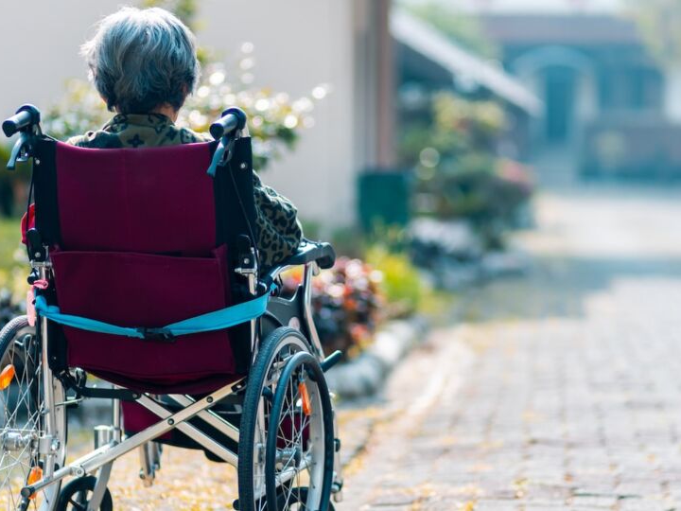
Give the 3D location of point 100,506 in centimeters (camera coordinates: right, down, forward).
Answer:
(-72, 75, 414)

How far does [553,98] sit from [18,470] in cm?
3729

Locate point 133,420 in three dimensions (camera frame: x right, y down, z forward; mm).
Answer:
(-606, 484, 4058)

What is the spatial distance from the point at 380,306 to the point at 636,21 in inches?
1154

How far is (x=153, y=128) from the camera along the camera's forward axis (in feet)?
12.2

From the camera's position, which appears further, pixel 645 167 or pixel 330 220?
pixel 645 167

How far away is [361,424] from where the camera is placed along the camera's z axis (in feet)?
22.2

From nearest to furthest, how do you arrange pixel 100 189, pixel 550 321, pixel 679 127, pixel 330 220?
pixel 100 189 < pixel 550 321 < pixel 330 220 < pixel 679 127

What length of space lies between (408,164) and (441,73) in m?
1.73

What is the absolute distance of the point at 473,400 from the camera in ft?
24.7

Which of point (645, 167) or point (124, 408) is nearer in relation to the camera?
point (124, 408)

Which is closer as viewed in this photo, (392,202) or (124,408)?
(124,408)

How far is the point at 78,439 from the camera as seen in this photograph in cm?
589

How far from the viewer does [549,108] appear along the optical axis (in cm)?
4102

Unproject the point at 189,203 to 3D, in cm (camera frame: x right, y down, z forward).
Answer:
(-39, -13, 355)

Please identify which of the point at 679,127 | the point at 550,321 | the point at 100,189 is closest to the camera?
the point at 100,189

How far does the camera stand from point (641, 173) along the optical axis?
36.9 metres

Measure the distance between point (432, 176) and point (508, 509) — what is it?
14.3 metres

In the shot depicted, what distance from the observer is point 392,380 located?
8.32 meters

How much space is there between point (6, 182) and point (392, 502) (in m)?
6.83

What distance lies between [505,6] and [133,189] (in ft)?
129

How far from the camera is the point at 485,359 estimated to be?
9.16m

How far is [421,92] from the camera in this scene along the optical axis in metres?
25.7
